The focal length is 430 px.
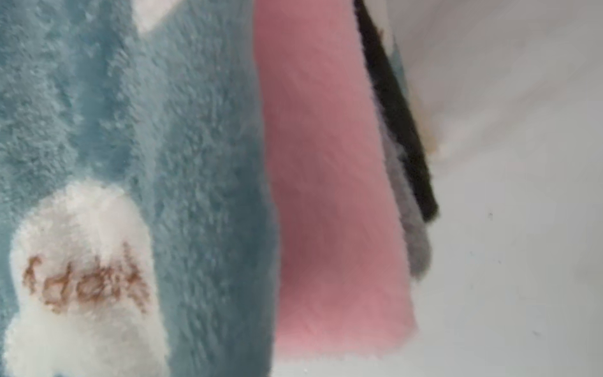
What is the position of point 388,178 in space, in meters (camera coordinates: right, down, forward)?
(0.025, -0.003, 0.142)

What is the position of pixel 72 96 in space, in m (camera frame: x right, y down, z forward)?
(-0.064, -0.024, 0.108)

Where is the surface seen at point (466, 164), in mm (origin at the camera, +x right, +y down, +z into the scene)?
(91, -14, 276)

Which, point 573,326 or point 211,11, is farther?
point 573,326

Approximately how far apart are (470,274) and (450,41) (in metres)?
0.13

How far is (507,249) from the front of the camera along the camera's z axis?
273mm

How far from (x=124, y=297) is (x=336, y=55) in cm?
8.9

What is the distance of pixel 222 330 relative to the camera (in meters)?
0.08

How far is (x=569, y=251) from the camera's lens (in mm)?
265

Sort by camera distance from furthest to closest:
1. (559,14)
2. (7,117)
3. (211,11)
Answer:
(559,14) → (7,117) → (211,11)

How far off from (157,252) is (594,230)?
0.823 feet

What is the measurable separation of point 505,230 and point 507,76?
80 millimetres

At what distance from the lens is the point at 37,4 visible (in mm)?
113

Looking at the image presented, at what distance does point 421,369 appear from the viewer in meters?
0.29

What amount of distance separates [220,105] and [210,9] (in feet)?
0.07

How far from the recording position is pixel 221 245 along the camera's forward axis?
79mm

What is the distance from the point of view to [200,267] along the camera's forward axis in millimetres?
78

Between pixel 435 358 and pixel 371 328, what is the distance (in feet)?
0.56

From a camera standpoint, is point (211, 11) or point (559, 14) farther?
point (559, 14)

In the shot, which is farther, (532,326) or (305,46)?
(532,326)

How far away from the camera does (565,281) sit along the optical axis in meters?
0.27

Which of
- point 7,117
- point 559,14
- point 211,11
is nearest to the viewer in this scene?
point 211,11

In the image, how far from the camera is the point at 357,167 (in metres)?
0.13
